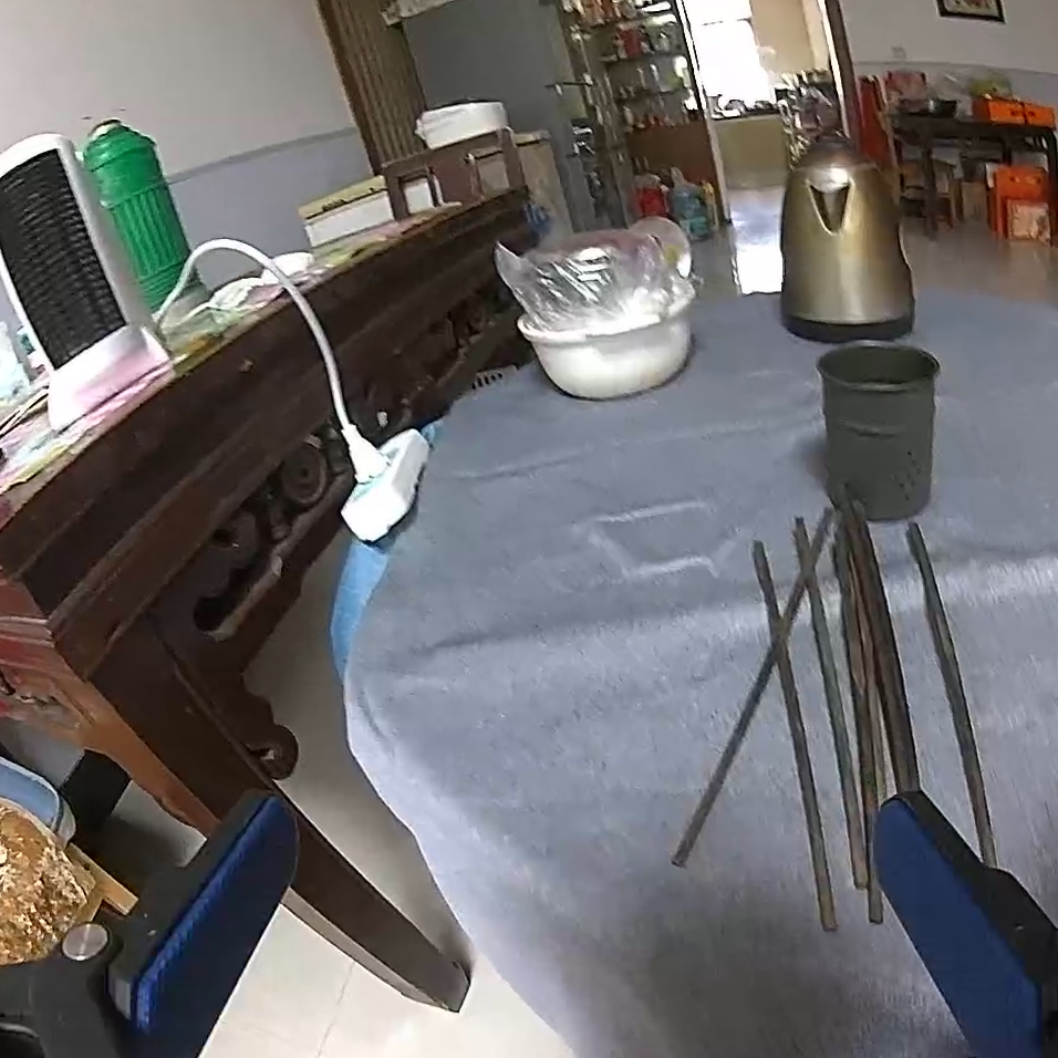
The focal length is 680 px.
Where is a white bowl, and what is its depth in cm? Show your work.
Location: (622, 363)
Edge pixels: (538, 360), (687, 354)
Size in pixels = √((687 - 538)² + (360 - 354)²) = 149 px
Actual size ≈ 15.0 cm
Depth = focal length · actual size / size in pixels = 680 · 15.0 / 149 = 68.5 cm
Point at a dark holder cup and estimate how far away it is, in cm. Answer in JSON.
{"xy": [873, 389], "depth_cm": 36.1}
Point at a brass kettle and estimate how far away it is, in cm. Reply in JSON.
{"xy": [849, 283], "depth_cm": 61.3}
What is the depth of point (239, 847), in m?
0.088
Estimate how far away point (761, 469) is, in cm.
49.9
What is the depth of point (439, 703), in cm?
38.8
